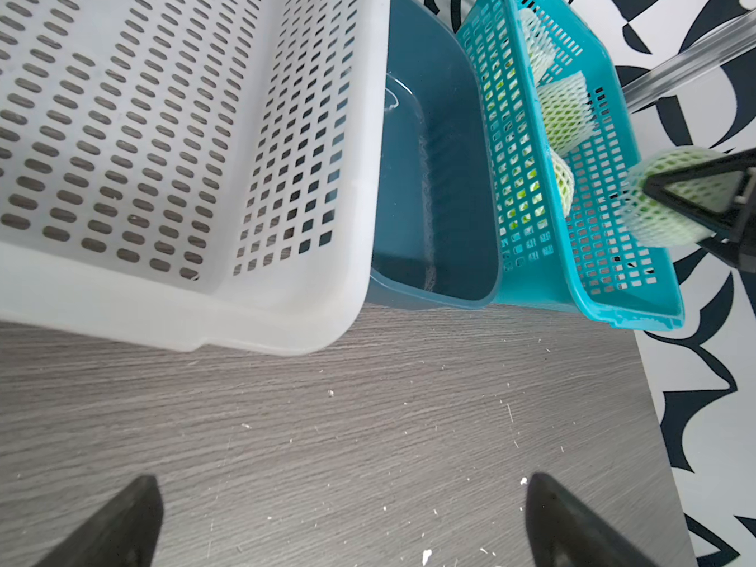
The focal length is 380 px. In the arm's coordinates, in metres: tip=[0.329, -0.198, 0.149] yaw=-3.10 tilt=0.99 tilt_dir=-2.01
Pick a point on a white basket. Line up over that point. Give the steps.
White basket: at (85, 147)
Spot straight below the gripper: (191, 466)
Offset right in the image ~ -0.078 m
Offset up in the image ~ 0.148 m
Image right, in the arm's axes = (cos(yaw), sin(yaw)) = (cos(-3.10), sin(-3.10)) = (-0.999, -0.042)
Image up, in the arm's axes = (-sin(yaw), cos(yaw)) = (0.042, -0.999)
Move = offset right * image right + offset up * image up = -0.078 * (-0.999, -0.042) + 0.148 * (0.042, -0.999) = (0.084, -0.145) m
Goal = tip + move = (0.329, -0.198) + (0.084, -0.145) = (0.413, -0.343) m
Length of the move = sqrt(0.084**2 + (-0.145)**2) = 0.168 m
Lined up before the move (within 0.02 m)? 0.168 >= 0.02, so no
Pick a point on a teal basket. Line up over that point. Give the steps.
Teal basket: at (562, 245)
Spot straight below the gripper: (191, 466)
Offset right in the image ~ 0.211 m
Offset up in the image ~ 0.134 m
Image right, in the arm's axes = (cos(yaw), sin(yaw)) = (cos(-3.10), sin(-3.10)) = (-0.999, -0.042)
Image up, in the arm's axes = (-sin(yaw), cos(yaw)) = (0.042, -0.999)
Move = offset right * image right + offset up * image up = 0.211 * (-0.999, -0.042) + 0.134 * (0.042, -0.999) = (-0.205, -0.143) m
Goal = tip + move = (0.329, -0.198) + (-0.205, -0.143) = (0.124, -0.341) m
Length of the move = sqrt((-0.205)**2 + (-0.143)**2) = 0.250 m
Lined up before the move (within 0.02 m)? 0.250 >= 0.02, so no
